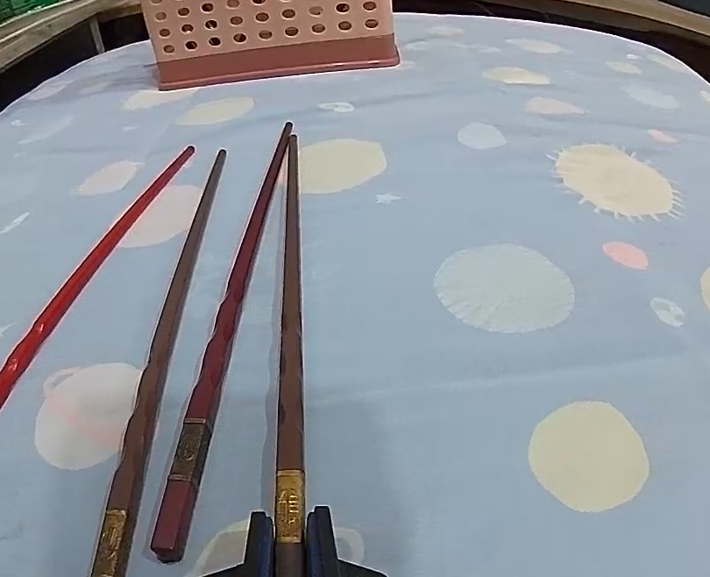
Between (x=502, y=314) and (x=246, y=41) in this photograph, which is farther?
(x=246, y=41)

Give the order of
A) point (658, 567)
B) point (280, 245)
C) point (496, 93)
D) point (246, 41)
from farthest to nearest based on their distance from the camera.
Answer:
point (246, 41) → point (496, 93) → point (280, 245) → point (658, 567)

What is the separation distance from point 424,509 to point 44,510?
0.105 metres

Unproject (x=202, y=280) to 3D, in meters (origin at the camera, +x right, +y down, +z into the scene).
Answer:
(-0.056, -0.004, 0.196)

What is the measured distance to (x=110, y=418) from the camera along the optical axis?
14.9 cm

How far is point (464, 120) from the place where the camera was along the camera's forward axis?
11.41 inches

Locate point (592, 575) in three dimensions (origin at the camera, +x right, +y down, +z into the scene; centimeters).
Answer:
(5.8, 6.4, 10.6)

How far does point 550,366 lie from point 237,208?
145 mm

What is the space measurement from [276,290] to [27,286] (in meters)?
0.116

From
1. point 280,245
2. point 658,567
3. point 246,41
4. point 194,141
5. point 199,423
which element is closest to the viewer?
point 658,567

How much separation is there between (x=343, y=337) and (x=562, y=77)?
0.298m

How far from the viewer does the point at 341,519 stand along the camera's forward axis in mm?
122

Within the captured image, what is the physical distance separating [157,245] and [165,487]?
0.119 metres

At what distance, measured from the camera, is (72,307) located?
192mm

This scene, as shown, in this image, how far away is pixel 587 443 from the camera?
0.134 meters

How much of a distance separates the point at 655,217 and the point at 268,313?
0.173 metres

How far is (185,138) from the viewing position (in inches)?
11.80

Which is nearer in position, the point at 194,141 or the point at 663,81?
the point at 194,141

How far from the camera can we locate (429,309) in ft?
0.579

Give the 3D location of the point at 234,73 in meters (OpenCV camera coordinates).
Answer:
(-0.085, -0.166, 0.382)

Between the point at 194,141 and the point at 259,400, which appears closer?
the point at 259,400

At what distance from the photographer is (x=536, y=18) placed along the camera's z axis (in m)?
0.628

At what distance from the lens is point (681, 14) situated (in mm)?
577
